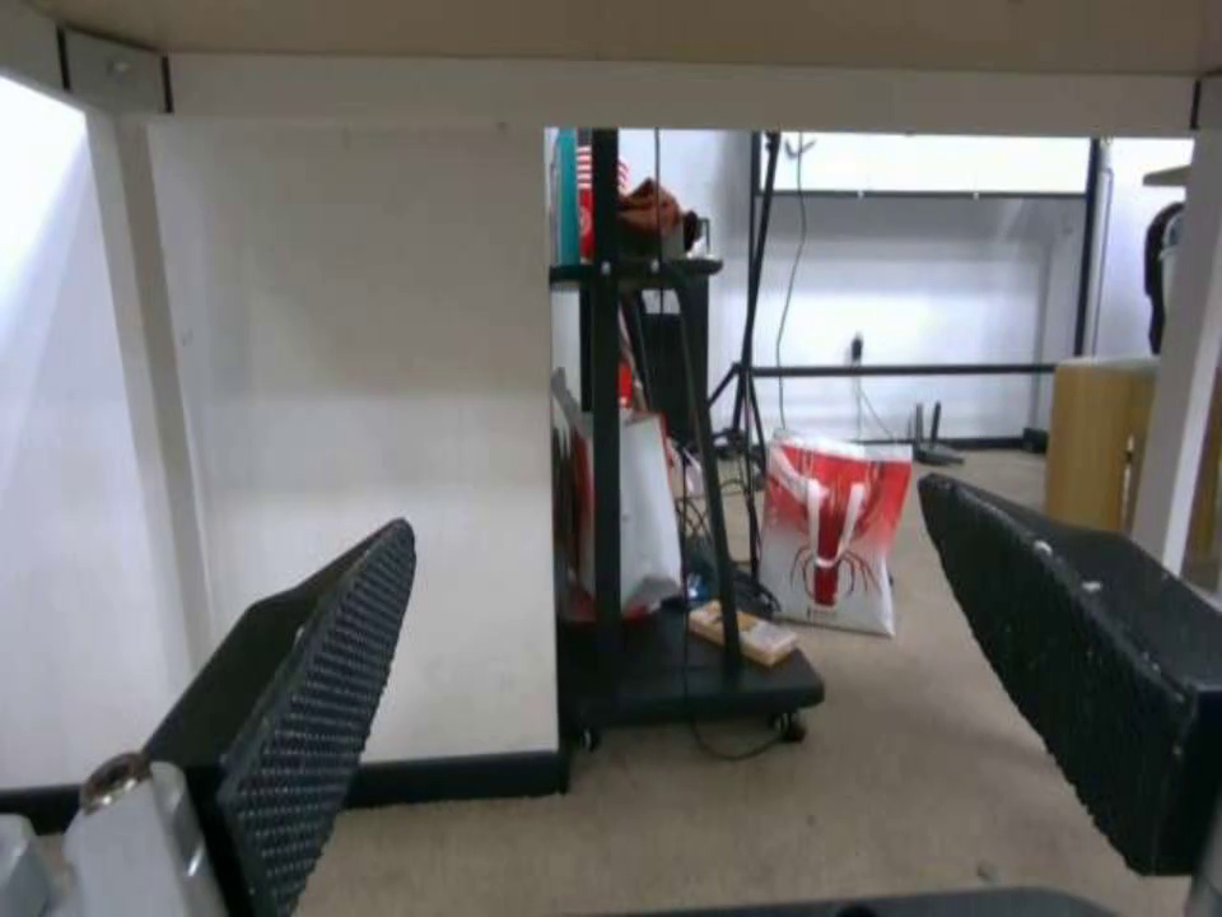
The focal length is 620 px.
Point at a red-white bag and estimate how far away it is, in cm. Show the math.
Location: (834, 536)
Edge pixels: (763, 526), (893, 540)
Span in pixels = √((893 − 763)² + (540 − 526)²) = 131 px
Physical span ≈ 26.3 cm
Depth = focal length × physical span ÷ span in pixels = 620 × 26.3 ÷ 131 = 124.5 cm
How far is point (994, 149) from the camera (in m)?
2.573
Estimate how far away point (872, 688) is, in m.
1.138
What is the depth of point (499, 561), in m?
0.833
